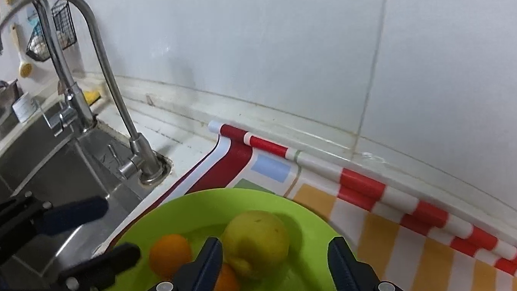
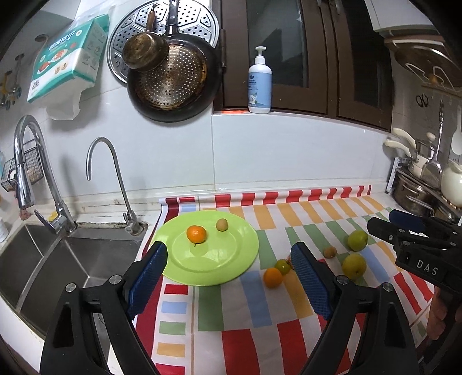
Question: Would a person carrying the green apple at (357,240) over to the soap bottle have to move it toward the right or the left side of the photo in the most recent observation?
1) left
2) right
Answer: 1) left

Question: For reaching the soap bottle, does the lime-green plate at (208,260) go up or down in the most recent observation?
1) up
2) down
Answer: 1) up

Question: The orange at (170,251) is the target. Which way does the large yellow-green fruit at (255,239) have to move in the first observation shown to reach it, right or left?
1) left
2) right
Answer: 1) left

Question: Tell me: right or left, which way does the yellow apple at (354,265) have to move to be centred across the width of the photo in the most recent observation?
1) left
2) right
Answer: 1) left

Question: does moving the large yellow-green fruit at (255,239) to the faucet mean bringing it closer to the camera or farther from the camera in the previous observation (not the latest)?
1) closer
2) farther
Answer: 2) farther

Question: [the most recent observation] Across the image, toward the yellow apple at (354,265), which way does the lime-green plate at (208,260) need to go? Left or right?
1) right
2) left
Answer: 1) right

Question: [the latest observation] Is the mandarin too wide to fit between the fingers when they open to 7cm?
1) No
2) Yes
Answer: 1) No

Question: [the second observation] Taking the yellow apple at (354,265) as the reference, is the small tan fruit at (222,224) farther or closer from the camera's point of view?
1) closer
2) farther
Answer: 2) farther

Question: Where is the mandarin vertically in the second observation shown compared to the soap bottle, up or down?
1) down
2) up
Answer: 1) down

